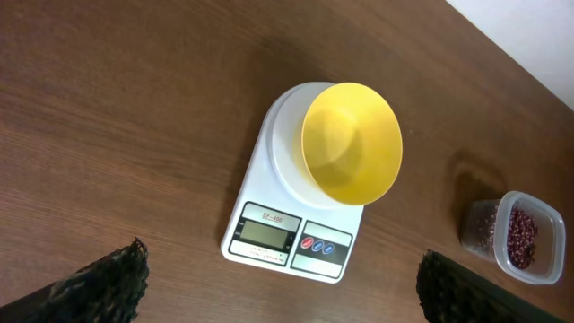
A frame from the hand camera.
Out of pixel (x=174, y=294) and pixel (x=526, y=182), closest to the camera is pixel (x=174, y=294).
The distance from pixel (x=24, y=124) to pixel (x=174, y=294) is 200 mm.
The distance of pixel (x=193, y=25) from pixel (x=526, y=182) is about 649 mm.
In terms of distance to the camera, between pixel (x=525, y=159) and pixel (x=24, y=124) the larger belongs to pixel (x=525, y=159).
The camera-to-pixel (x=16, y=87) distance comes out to 242 mm.
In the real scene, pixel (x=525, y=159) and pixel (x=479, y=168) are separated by 151 mm, point to point.
